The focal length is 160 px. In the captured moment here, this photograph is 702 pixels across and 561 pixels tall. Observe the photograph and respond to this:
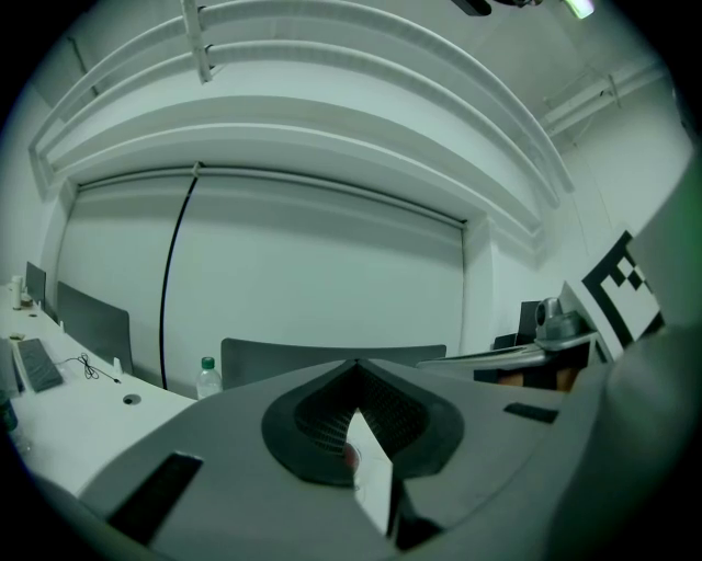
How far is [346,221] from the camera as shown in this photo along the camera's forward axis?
0.843 m

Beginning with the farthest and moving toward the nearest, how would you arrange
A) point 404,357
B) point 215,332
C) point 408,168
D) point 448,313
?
point 448,313 > point 408,168 > point 215,332 > point 404,357

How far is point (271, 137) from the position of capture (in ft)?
1.876

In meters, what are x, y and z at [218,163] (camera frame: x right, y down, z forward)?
(-0.749, -0.644, 0.662)

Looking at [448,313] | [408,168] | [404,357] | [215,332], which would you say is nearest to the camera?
[404,357]

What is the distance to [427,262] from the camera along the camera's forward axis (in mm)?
953

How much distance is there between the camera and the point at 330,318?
0.766 metres

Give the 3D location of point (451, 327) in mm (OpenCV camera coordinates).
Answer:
(637, 314, 957)

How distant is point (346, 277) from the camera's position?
808 mm

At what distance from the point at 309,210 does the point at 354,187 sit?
282 mm

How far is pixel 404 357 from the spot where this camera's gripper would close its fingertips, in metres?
0.534

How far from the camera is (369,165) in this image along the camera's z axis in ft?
2.361

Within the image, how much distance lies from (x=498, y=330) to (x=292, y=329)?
120.0 cm

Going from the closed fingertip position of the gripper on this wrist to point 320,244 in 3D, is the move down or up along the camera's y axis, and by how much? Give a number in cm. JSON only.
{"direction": "up", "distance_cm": 21.9}

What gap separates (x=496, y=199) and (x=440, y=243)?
2.163 feet

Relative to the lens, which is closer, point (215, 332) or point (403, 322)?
point (215, 332)

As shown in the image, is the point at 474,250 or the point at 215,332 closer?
the point at 215,332

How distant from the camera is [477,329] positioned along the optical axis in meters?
0.876

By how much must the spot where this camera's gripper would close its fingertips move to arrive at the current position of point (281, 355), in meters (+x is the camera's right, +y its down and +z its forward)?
(-0.218, 0.173, 0.329)

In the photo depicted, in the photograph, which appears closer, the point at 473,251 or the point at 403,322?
the point at 403,322

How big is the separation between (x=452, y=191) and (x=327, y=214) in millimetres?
728

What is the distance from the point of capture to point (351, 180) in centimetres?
83.5

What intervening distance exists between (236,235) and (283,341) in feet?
1.817

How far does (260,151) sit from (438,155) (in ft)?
3.159

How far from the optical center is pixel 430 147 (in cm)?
73.1

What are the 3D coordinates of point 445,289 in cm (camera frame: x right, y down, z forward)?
(59.2, 7.1, 97.3)

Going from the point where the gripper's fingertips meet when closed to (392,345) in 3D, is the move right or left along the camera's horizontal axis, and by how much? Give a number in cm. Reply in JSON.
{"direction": "right", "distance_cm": 20.1}
